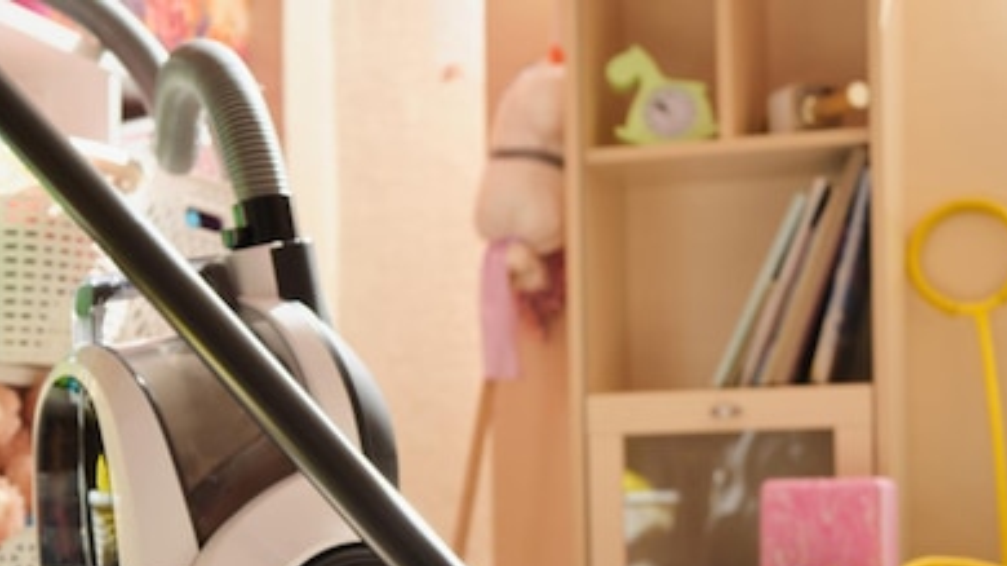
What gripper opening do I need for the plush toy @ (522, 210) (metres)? About 0.12 metres across.
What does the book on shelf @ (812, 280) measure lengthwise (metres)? My estimate is 0.33 metres.
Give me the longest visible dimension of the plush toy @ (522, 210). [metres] Somewhere around 0.44 metres.
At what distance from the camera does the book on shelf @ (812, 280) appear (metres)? Its depth is about 3.82 metres.
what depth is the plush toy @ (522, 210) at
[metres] I'd estimate 3.98 metres.
